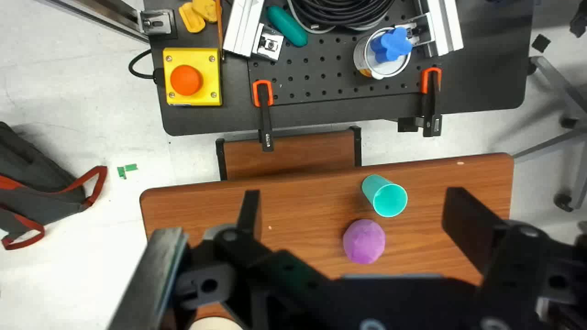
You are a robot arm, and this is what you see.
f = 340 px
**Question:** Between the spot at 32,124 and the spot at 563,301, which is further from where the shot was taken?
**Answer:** The spot at 32,124.

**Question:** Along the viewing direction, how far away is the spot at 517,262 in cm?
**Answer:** Roughly 9.3cm.

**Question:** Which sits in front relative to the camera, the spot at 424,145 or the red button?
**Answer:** The red button.

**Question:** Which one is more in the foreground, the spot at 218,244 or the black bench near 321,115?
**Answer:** The spot at 218,244.

